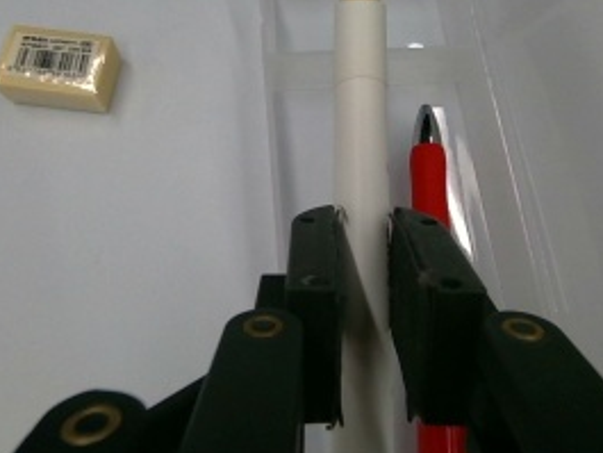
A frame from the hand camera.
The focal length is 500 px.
**Question:** Looking at this photo, what's the depth of the white pen near <360, 144>?
**Answer:** 3.7 inches

**Question:** What's the z-distance of the red pen near <428, 178> from the camera?
**Answer:** 6.0 inches

**Question:** If you measured from the camera, how much farther would point <212, 7> be than the eraser near <58, 67>?
**Answer:** 1.0 inches

